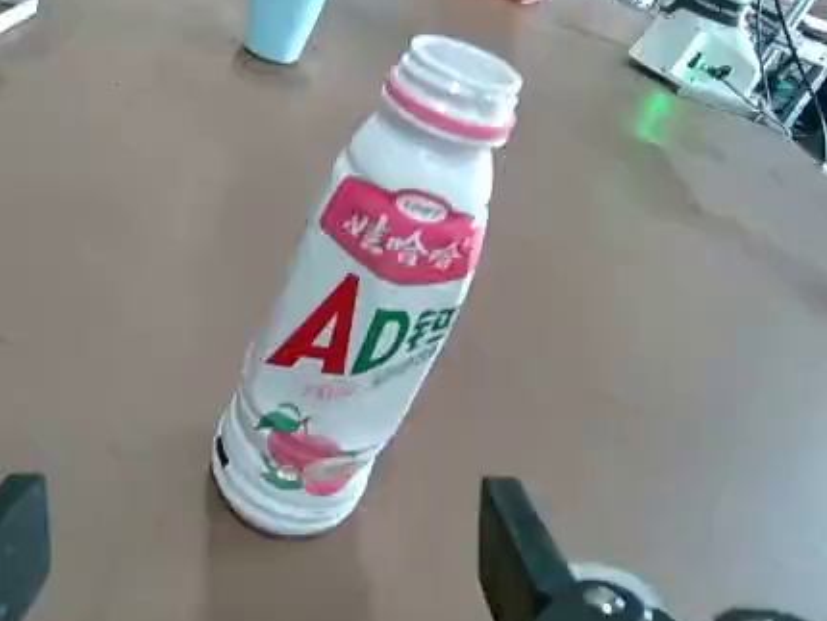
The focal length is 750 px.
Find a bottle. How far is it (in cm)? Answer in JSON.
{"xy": [341, 358], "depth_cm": 25.2}
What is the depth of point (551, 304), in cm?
51.7
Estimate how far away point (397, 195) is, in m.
0.22
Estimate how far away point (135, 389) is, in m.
0.34
